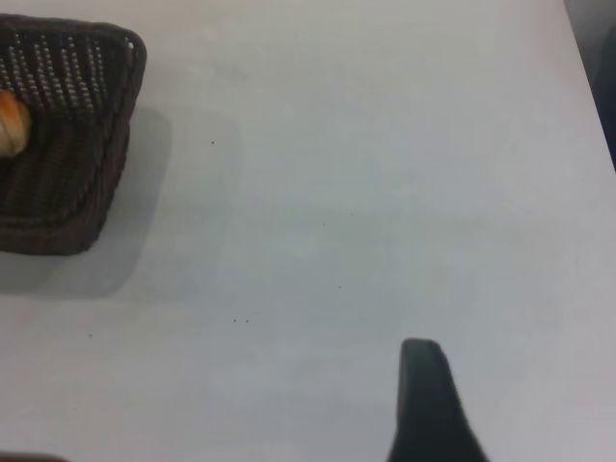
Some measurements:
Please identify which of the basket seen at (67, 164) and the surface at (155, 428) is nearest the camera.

the surface at (155, 428)

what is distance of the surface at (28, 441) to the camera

15.9 inches

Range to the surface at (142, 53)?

18.1 inches

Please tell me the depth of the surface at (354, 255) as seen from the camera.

19.2 inches

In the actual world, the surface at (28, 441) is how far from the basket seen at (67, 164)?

9.0 inches

